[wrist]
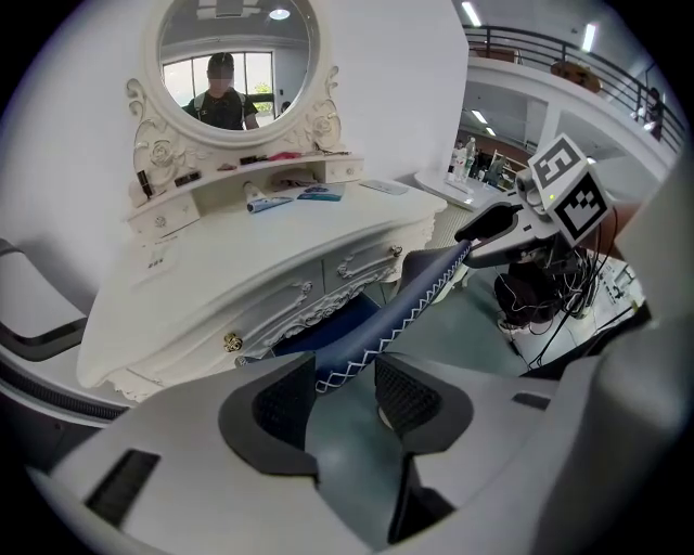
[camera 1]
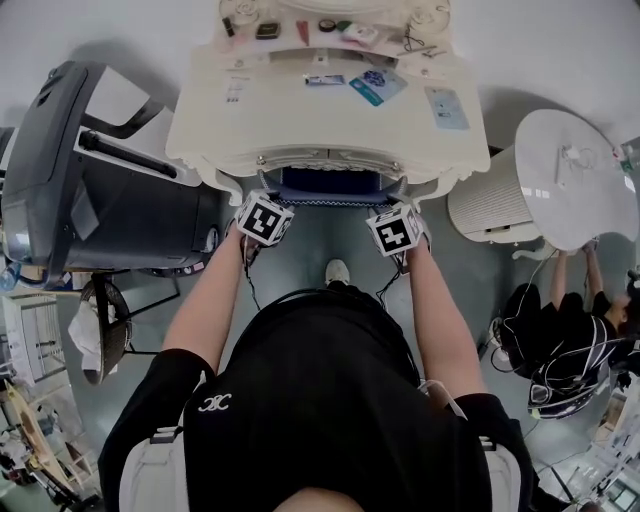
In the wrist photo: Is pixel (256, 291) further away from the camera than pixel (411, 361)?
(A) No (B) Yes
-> B
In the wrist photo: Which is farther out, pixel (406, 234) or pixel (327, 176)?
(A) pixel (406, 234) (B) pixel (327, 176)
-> B
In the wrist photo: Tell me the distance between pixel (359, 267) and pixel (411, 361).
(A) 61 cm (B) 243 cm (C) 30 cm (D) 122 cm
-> C
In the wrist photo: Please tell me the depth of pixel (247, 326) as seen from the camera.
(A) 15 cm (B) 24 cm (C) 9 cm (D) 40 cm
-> B
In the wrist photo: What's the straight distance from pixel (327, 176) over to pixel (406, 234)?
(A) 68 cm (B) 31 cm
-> B
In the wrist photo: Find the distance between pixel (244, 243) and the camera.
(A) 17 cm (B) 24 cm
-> B
